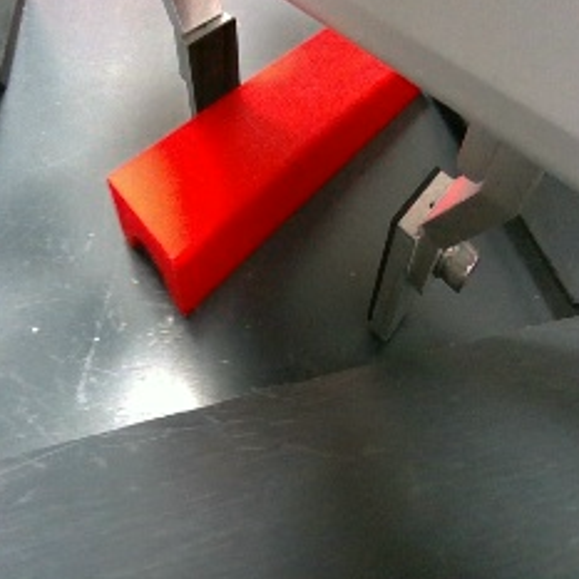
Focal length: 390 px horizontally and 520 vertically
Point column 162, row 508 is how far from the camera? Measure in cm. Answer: It's 7.4cm away.
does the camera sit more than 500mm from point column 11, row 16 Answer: no
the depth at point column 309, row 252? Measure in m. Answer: Depth: 0.148m.
